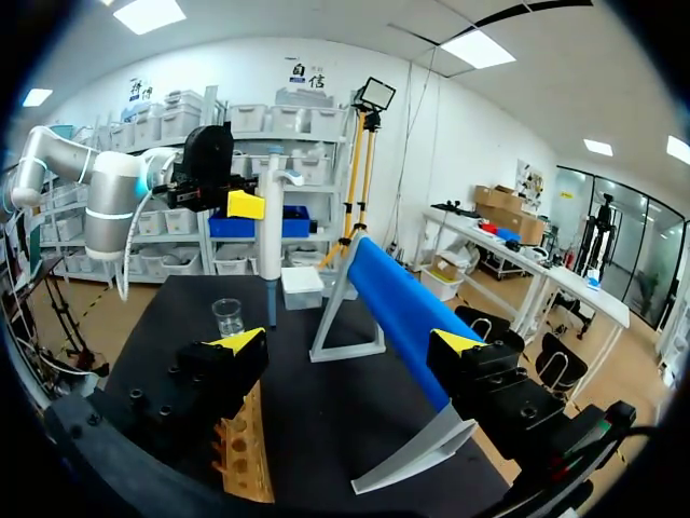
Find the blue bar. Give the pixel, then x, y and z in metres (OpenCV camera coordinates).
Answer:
[395, 309], at (0.048, 0.060, 0.233)

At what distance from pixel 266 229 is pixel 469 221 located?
2.095 m

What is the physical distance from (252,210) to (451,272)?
2.155 meters

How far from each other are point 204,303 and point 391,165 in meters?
2.368

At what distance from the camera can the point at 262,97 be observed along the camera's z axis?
1.766 meters

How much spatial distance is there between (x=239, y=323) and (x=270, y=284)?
0.256 metres

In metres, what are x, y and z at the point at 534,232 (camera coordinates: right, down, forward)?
(2.593, -0.276, 2.416)

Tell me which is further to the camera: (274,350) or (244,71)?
(244,71)

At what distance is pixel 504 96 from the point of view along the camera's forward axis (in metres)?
2.082

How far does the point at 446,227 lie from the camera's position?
2112mm

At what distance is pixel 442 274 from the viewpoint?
210.9 cm

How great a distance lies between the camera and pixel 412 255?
2992 millimetres

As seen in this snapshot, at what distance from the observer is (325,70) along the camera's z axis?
1.819 meters

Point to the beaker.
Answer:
(226, 315)

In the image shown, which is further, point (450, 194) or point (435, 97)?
point (450, 194)

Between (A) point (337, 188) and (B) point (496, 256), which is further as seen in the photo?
(B) point (496, 256)

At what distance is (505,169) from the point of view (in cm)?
295.8

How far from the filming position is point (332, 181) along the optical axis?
2.184 metres

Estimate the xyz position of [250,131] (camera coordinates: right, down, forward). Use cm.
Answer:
(-76.8, -93.8, 146.4)
